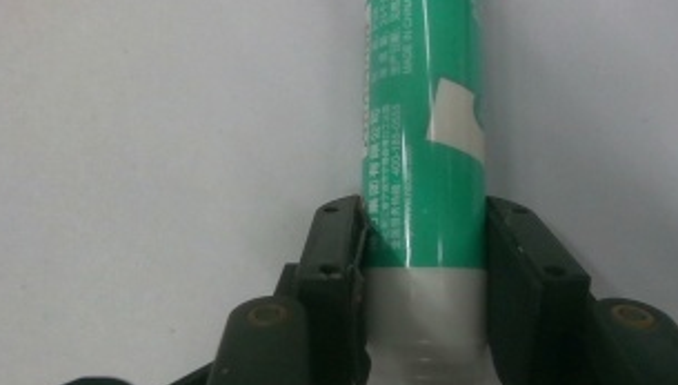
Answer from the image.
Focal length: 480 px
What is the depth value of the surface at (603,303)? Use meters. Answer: 0.067 meters
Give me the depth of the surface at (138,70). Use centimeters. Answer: 12.5 centimeters
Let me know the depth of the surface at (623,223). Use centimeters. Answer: 10.7 centimeters
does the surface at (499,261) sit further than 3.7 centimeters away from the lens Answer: yes
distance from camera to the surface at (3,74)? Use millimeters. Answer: 128 millimeters
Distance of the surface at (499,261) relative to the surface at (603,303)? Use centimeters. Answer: 1.9 centimeters
